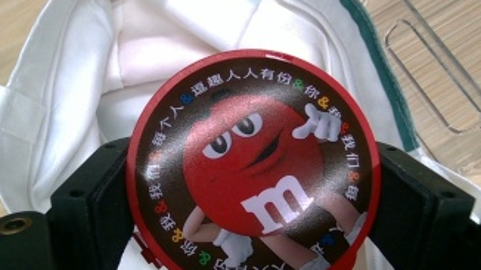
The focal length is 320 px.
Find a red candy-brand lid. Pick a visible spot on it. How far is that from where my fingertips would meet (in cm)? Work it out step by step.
Where the fingertips would meet: pixel (254, 165), depth: about 11.2 cm
Red candy-brand lid: pixel (253, 173), depth: about 8.4 cm
Ahead = object depth - fingertip depth = 8.4 - 11.2 = -2.8 cm
Right of the fingertips: about -0.3 cm
Down from the fingertips: about 0.2 cm
Total distance = sqrt(ahead^2 + right^2 + down^2) = sqrt((-2.8)^2 + (-0.3)^2 + 0.2^2) = 2.8 cm
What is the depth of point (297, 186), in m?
0.08
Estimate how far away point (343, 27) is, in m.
0.20
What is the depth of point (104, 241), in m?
0.07
